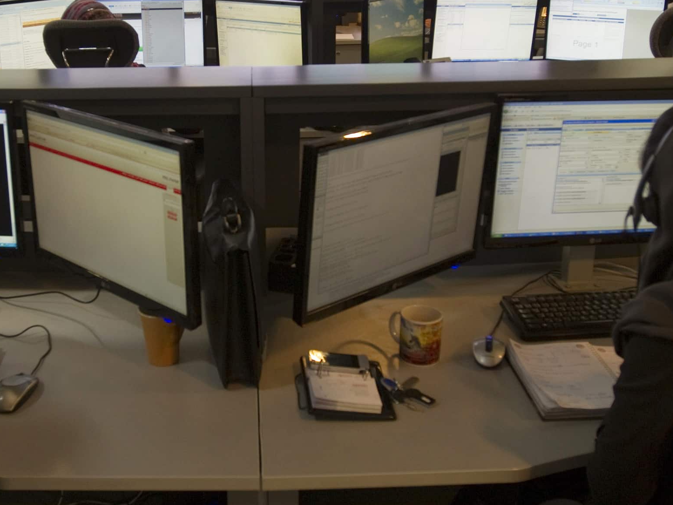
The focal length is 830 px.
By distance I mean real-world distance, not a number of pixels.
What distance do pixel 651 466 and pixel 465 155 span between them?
0.67 m

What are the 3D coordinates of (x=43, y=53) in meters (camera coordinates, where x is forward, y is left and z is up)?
(3.44, 1.26, 0.86)

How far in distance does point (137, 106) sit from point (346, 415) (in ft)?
2.47

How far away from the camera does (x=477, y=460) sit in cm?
130

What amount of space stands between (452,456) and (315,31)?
8.61 ft

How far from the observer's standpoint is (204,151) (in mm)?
1856

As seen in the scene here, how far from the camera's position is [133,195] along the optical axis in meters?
1.43

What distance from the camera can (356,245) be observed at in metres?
1.53

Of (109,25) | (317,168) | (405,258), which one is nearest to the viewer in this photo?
(317,168)

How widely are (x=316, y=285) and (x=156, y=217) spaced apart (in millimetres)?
313

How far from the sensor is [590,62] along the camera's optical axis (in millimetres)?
1959

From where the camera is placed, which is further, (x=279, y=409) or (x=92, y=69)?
(x=92, y=69)

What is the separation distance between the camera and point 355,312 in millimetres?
1735

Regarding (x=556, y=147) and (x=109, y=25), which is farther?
(x=109, y=25)

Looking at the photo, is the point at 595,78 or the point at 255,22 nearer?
the point at 595,78

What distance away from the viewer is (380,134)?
4.75 ft

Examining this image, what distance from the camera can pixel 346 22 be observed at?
3700 millimetres

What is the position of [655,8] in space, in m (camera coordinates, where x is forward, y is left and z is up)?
(3.31, -1.23, 0.95)

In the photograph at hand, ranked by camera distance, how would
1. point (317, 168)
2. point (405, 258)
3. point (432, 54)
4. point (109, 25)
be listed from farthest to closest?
point (432, 54) → point (109, 25) → point (405, 258) → point (317, 168)

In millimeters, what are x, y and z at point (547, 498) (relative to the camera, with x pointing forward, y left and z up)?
(1718, -405, -475)

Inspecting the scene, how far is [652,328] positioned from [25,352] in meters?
1.09

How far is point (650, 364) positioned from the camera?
1.14 meters

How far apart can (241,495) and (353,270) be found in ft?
1.52
